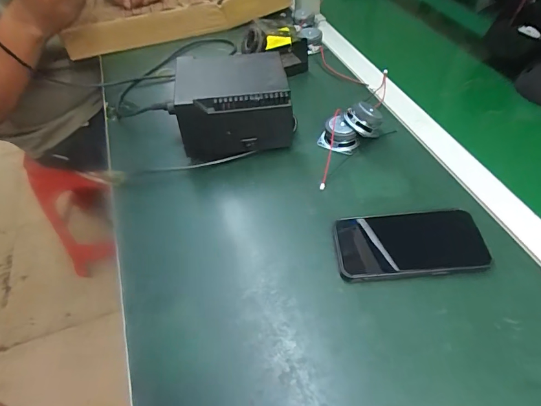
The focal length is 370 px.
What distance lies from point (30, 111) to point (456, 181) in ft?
2.94

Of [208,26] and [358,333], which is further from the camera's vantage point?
[208,26]

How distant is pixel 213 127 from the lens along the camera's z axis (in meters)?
0.45

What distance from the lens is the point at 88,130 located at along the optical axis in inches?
34.64

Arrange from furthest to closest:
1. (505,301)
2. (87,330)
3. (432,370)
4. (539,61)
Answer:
(87,330)
(539,61)
(505,301)
(432,370)

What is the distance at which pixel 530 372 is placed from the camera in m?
0.30

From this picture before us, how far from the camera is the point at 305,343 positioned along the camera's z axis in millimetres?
327

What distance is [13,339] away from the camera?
1132mm

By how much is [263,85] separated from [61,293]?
3.654ft

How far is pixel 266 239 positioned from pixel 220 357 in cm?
13.3

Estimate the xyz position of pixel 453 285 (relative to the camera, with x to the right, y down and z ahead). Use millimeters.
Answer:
(174, 78, 350)

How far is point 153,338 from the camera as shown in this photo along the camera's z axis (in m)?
0.34

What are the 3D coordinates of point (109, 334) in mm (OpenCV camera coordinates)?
(-509, 417, 1165)

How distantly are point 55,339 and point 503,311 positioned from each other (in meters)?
1.24

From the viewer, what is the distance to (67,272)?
1240 mm

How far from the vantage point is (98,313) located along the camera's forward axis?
1173 mm

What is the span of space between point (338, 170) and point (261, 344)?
230 millimetres

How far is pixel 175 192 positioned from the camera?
18.53 inches

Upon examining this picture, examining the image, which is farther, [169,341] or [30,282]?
[30,282]

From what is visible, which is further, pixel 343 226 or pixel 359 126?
pixel 359 126

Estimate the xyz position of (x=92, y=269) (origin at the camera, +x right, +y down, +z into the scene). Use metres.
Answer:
(-0.593, 0.221, 1.230)

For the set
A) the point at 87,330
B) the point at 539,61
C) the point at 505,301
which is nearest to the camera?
the point at 505,301

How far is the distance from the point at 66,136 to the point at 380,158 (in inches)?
29.96
